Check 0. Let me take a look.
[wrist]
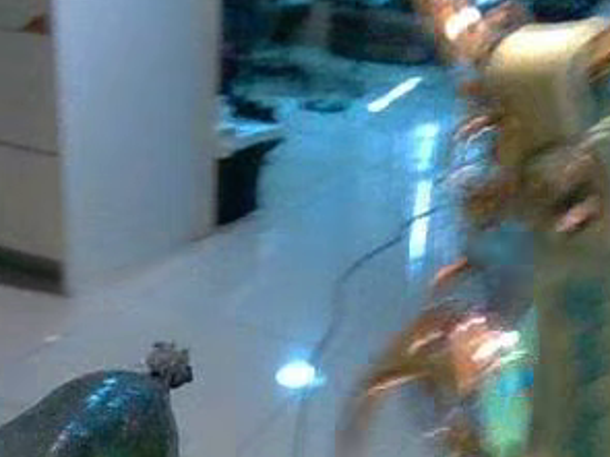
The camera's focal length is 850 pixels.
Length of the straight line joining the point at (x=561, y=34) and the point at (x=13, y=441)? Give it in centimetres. 6.1 cm
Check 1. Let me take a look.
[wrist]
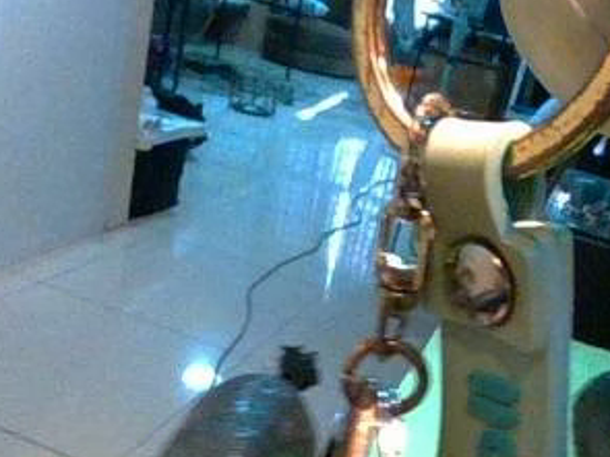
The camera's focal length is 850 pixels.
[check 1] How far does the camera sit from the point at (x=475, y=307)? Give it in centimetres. 8.8 cm
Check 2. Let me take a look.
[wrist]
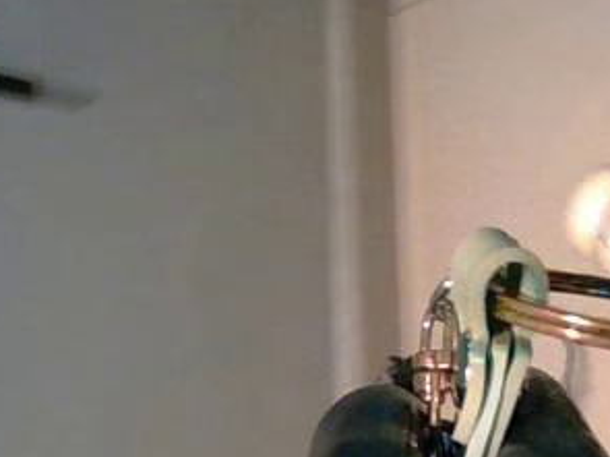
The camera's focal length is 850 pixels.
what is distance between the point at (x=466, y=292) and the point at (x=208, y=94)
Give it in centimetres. 75.7 cm
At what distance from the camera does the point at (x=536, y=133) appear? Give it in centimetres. 85.6 cm
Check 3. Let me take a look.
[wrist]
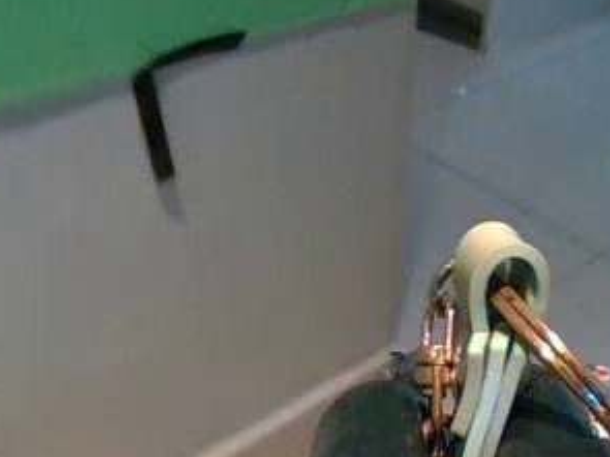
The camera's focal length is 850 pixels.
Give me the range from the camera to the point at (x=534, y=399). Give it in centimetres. 7.8 cm
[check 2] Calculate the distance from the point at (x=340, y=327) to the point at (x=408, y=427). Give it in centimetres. 81.6 cm
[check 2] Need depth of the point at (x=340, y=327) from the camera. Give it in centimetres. 88.6 cm
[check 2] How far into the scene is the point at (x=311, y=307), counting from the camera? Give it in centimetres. 86.6 cm
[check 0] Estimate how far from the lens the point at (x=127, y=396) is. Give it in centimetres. 8.8 cm
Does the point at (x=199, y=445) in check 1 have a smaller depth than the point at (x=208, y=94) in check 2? yes
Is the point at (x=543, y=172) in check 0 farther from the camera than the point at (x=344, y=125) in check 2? no
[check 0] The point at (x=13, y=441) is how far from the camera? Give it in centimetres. 7.6 cm
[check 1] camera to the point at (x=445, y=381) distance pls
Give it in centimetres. 9.3 cm
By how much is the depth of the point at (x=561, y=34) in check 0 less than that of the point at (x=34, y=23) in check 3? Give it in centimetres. 49.7 cm
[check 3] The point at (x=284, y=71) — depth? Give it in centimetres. 72.2 cm
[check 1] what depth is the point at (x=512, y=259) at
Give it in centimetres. 8.5 cm
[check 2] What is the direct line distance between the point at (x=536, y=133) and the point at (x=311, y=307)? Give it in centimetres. 29.3 cm
